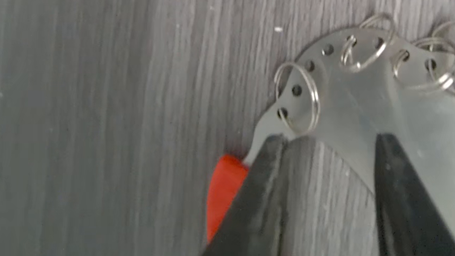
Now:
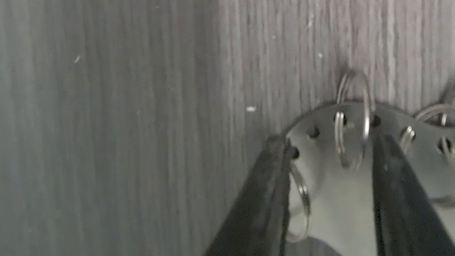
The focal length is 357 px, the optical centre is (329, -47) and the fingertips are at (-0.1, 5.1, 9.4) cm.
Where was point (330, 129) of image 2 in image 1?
[342, 47]
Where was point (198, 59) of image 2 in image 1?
out of view
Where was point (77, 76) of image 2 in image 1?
out of view
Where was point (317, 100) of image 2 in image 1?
[335, 25]
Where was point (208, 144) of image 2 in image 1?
[236, 57]
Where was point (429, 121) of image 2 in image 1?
[421, 47]
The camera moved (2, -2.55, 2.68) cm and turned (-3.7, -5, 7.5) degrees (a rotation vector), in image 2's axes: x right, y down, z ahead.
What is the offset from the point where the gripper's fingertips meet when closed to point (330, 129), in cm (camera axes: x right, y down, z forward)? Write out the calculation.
In image 1: (342, 47)
Lens distortion: small
Without the rotation = (342, 47) rotated by (3.7, 5, -7.5) degrees = (384, 19)
Disparity in y = 19 - 129 = -110 px
Pixels from centre = 19 - (-47) = 66 px
Depth = (focal length * move down - pixels from centre * move ahead) / disparity = (357 * (-2.55) - 66 * 2.68) / (-110) = (-910.35 - 176.88) / (-110) = -1087.23 / (-110) = 9.9 cm
Right of the camera: about 0.0 cm
Down from the camera: about 4.6 cm
Offset = (right, down, depth) - fingertips = (0.0, 4.6, 9.9) - (-0.1, 5.1, 9.4) = (0.1, -0.5, 0.5) cm
Between the fingers? maybe
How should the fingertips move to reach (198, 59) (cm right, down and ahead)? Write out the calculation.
In image 1: out of view, so can't triangulate
Estimated depth: about 11.2 cm
Right of the camera: about -4.1 cm
Down from the camera: about 3.1 cm
Offset = (right, down, depth) - fingertips = (-4.1, 3.1, 11.2) - (-0.1, 5.1, 9.4) = (-4.0, -2.0, 1.8) cm
Between the fingers? no
